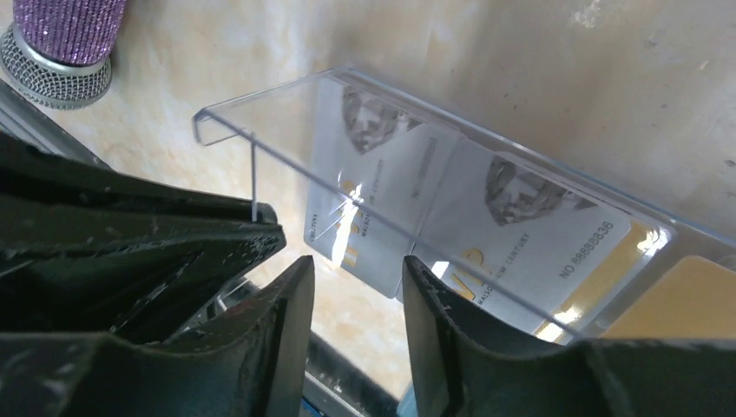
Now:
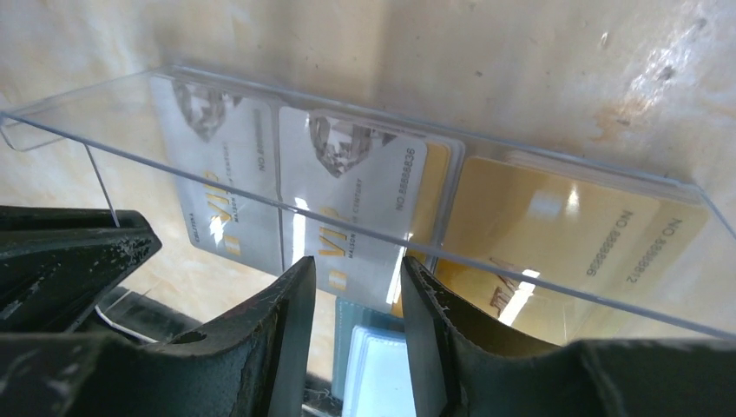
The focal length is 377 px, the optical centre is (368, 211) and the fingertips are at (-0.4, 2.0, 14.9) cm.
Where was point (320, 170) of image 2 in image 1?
[483, 214]
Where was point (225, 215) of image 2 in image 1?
[353, 226]
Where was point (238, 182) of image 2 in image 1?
[380, 202]
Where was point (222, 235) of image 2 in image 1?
[345, 246]
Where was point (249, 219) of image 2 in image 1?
[378, 237]
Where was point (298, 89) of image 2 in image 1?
[482, 123]
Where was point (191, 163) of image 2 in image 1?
[334, 170]
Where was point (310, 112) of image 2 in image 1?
[496, 154]
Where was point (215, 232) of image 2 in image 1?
[336, 239]
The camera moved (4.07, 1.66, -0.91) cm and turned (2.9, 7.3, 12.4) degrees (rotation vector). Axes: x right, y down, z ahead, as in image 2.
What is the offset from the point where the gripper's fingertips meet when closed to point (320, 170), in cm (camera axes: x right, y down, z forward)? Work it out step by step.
Same point in image 1: (483, 214)
Lens distortion: small
Corrected for the turn = (483, 214) rotated by (-2.9, -7.3, -12.4) degrees = (433, 214)
Shift in x = 433 - 320 = 113 px
Pixels from centre = 433 - 368 = 65 px
Depth = (focal length × move right - pixels from centre × move ahead) / shift = (377 × 4.07 - 65 × (-0.91)) / 113 = (1534.39 - (-59.15)) / 113 = 1593.54 / 113 = 14.1 cm
Right of the camera = (x - centre x) × depth / focal length = (320 - 368) × 14.1 / 377 = -1.8 cm
Down from the camera = (y - centre y) × depth / focal length = (170 - 211) × 14.1 / 377 = -1.5 cm
Offset = (right, down, depth) - fingertips = (-1.8, -1.5, 14.1) - (-0.4, 2.0, 14.9) = (-1.4, -3.5, -0.8) cm
If I closed now, would that point be between the fingertips? no
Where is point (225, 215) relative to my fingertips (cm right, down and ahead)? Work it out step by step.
Same point in image 1: (353, 226)
Lens distortion: small
Corrected for the turn = (353, 226) rotated by (-2.9, -7.3, -12.4) degrees = (310, 254)
Shift in x = 310 - 225 = 85 px
Pixels from centre = 310 - 368 = -58 px
Depth = (focal length × move right - pixels from centre × move ahead) / shift = (377 × 4.07 - (-58) × (-0.91)) / 85 = (1534.39 - 52.78) / 85 = 1481.61 / 85 = 17.4 cm
Right of the camera = (x - centre x) × depth / focal length = (225 - 368) × 17.4 / 377 = -6.6 cm
Down from the camera = (y - centre y) × depth / focal length = (215 - 211) × 17.4 / 377 = 0.2 cm
Offset = (right, down, depth) - fingertips = (-6.6, 0.2, 17.4) - (-0.4, 2.0, 14.9) = (-6.2, -1.8, 2.5) cm
If I closed now, would that point be between the fingertips? no
